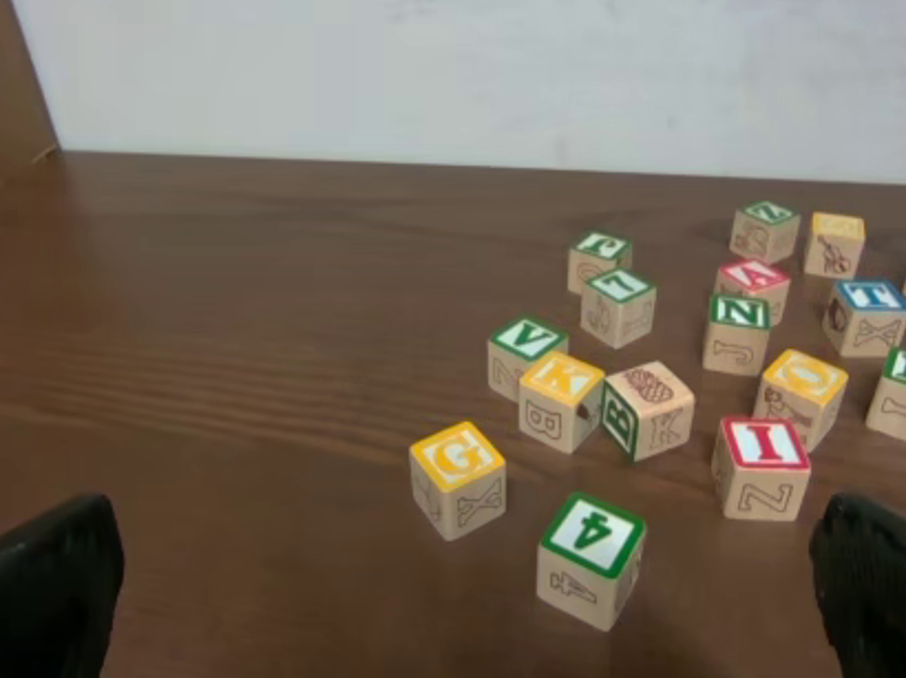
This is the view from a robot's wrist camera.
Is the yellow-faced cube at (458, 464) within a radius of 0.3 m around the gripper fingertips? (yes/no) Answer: Yes
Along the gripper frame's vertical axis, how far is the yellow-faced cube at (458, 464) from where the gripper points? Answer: Down 0.121 m
